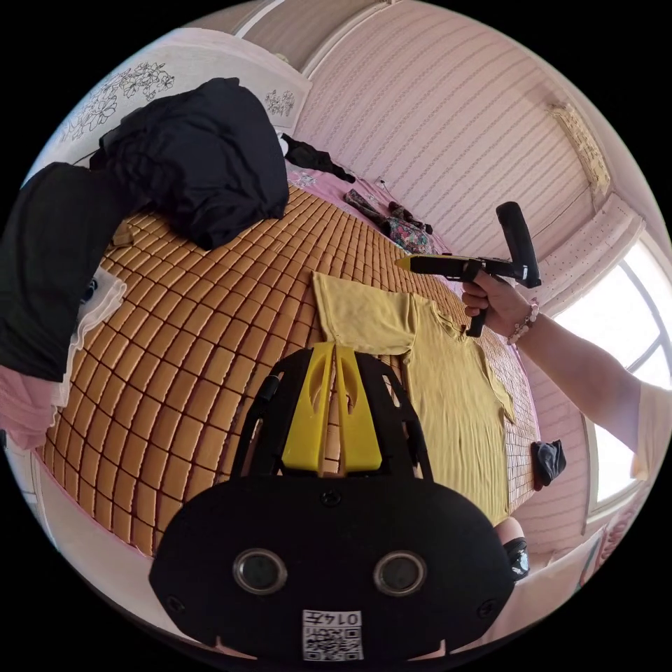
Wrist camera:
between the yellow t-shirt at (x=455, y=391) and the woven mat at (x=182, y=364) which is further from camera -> the yellow t-shirt
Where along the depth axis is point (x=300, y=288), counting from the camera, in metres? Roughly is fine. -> 0.27m
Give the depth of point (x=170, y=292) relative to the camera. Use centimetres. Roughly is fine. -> 17cm
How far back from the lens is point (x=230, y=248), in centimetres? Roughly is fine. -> 25cm
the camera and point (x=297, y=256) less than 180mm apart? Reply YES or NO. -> NO
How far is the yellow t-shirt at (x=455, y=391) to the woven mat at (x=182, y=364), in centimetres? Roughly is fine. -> 43cm
